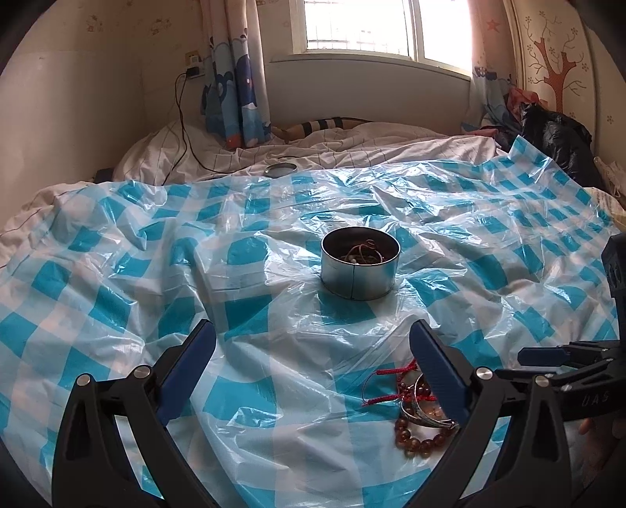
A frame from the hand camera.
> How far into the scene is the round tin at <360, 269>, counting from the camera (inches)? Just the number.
10.1
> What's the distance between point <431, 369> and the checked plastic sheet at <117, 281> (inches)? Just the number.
15.0
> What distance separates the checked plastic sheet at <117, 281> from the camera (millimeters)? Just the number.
267
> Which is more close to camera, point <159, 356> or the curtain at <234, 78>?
point <159, 356>
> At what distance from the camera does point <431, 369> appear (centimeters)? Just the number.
8.4
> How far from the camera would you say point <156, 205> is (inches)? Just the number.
19.3
